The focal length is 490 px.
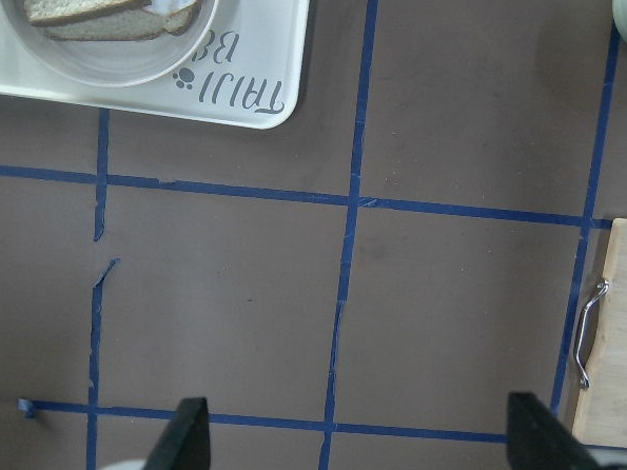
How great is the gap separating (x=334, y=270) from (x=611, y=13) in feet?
1.19

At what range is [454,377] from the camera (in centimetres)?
51.0

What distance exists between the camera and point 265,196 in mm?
478

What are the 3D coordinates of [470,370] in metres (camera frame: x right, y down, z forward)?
(0.163, 0.141, 0.509)

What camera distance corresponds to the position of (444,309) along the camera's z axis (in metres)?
0.50

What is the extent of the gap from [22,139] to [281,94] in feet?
0.82

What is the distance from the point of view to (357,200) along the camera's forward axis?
0.48 m

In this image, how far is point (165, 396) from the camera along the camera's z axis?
50.3 cm

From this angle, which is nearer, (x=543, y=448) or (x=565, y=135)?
(x=543, y=448)

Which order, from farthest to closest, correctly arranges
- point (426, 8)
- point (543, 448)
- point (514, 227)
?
point (514, 227)
point (426, 8)
point (543, 448)

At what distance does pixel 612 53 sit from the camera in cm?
46.4

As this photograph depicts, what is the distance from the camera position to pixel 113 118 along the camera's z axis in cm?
46.6

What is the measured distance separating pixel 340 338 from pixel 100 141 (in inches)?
11.97

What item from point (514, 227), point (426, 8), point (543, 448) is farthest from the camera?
point (514, 227)

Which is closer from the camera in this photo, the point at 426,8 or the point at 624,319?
the point at 426,8

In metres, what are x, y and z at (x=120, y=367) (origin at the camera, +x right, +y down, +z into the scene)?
(-0.194, 0.133, 0.496)

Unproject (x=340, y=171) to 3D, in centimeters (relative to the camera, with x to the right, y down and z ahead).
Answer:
(2.7, -6.2, 47.6)

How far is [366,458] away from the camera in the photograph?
522mm

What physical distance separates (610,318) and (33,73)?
610 millimetres

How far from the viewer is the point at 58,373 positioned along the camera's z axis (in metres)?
0.49

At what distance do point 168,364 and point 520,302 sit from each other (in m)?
0.36

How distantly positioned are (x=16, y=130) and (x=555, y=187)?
52.5 cm

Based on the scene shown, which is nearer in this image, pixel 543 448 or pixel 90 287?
pixel 543 448
